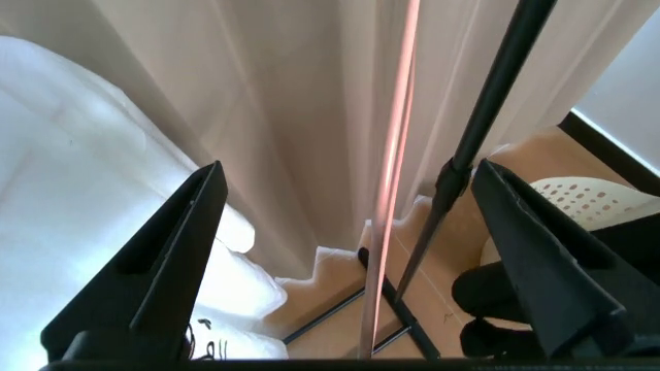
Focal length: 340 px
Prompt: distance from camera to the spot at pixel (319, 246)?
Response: 117.0 cm

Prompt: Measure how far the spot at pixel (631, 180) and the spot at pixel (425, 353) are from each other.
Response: 93.3 cm

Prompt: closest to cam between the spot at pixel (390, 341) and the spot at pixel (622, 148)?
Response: the spot at pixel (390, 341)

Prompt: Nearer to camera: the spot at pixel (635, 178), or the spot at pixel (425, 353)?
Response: the spot at pixel (425, 353)

